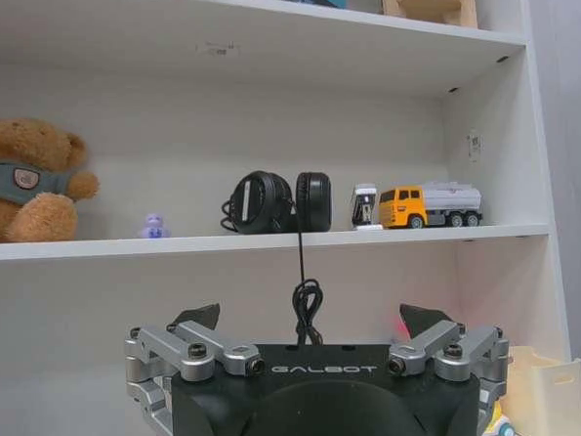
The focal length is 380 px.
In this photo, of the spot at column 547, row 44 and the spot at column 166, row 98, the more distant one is the spot at column 547, row 44.
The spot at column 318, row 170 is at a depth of 0.808 meters.
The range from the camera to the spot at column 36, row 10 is 0.534 meters.
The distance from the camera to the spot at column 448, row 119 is 0.894 meters.
